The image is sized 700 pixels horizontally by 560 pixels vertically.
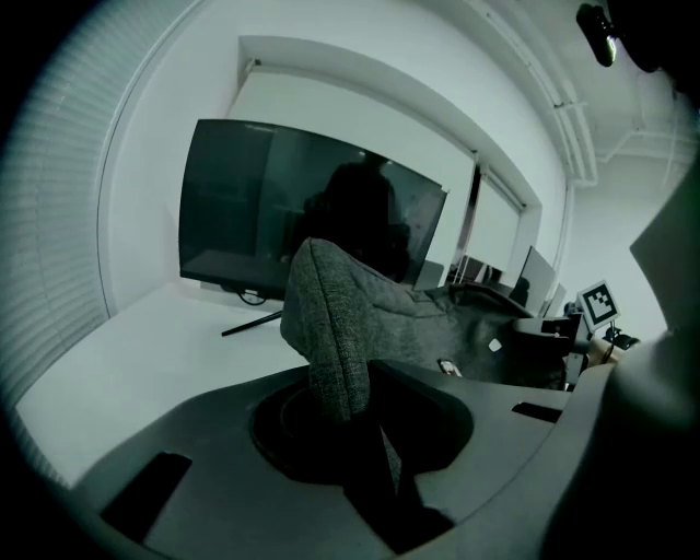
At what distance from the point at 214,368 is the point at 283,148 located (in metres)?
0.432

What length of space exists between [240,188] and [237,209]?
4.2cm

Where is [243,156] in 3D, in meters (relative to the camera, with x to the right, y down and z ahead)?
(-0.215, -0.241, 0.245)

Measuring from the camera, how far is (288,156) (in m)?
0.267

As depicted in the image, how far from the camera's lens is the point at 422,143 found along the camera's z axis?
2.072 ft

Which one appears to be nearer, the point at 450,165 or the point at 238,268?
the point at 238,268

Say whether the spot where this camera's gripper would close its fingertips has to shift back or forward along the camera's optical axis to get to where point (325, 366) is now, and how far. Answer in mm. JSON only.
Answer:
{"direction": "back", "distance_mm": 37}

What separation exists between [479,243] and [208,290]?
4.915 feet

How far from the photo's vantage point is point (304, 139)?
260mm

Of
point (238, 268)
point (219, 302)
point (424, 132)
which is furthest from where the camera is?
point (424, 132)

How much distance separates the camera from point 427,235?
15.76 inches

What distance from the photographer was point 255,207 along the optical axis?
0.949 feet

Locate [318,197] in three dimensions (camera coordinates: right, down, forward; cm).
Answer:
(-6.9, -16.7, 31.1)

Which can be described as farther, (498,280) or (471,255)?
(498,280)

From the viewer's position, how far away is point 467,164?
0.723 m

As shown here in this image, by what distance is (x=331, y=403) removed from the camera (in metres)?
0.067

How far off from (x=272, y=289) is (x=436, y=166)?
35.71 inches

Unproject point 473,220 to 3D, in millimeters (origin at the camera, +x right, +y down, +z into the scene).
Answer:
(777, -386, 902)

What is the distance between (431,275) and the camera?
61.6 cm

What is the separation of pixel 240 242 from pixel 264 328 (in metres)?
0.217

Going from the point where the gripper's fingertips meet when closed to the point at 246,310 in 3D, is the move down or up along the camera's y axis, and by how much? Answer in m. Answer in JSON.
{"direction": "down", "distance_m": 0.035}

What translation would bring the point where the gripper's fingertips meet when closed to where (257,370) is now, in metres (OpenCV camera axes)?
(-0.184, 0.114, 0.148)

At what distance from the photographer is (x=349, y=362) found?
74 millimetres

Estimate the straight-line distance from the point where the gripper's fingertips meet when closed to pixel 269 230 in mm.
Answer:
314

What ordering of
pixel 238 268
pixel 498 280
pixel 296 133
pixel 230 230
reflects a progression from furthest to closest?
pixel 498 280 → pixel 238 268 → pixel 230 230 → pixel 296 133

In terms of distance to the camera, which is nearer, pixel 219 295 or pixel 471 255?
pixel 219 295

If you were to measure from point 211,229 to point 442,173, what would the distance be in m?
0.972
